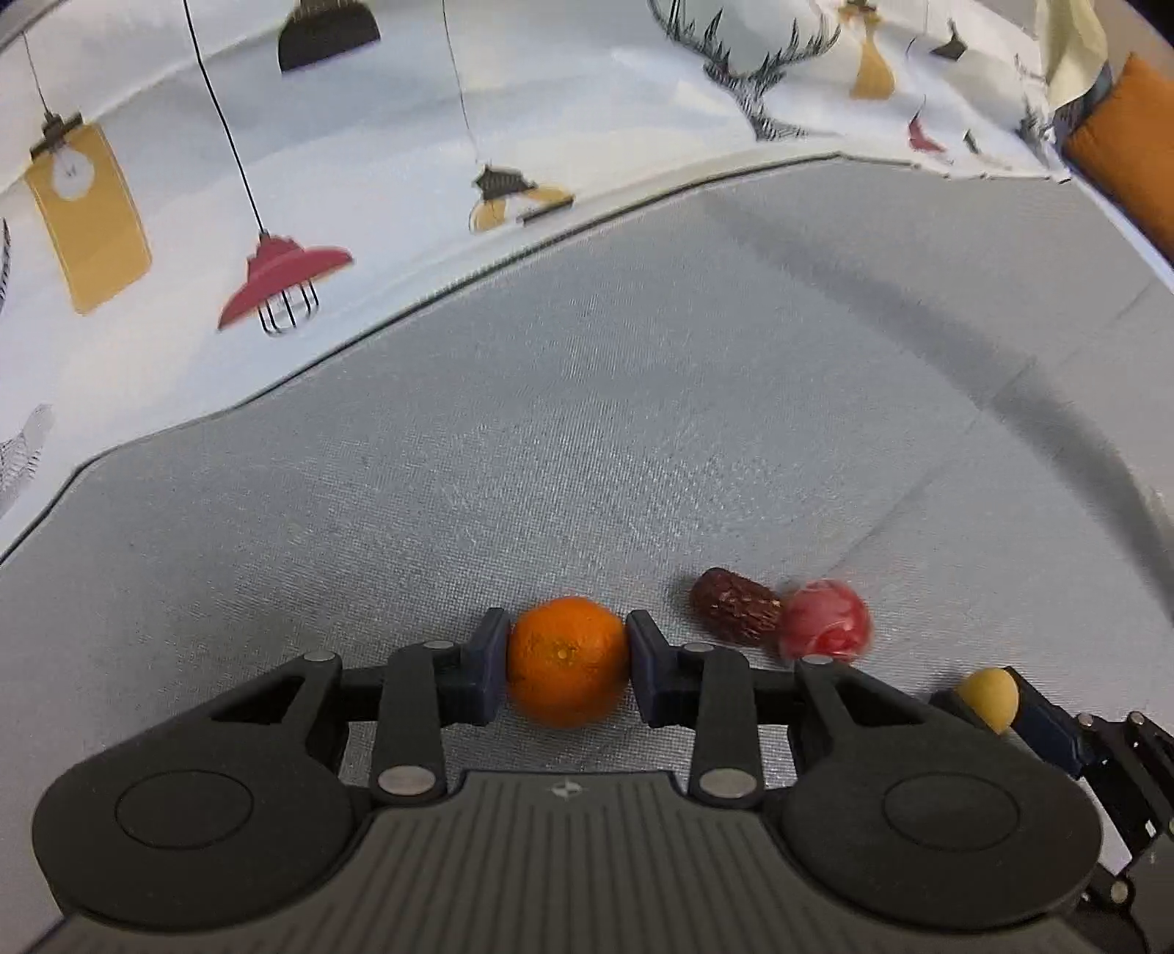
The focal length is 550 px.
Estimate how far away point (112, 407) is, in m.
0.20
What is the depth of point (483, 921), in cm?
3.9
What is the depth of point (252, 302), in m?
0.24
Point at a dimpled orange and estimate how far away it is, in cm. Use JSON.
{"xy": [568, 660], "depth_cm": 12.7}
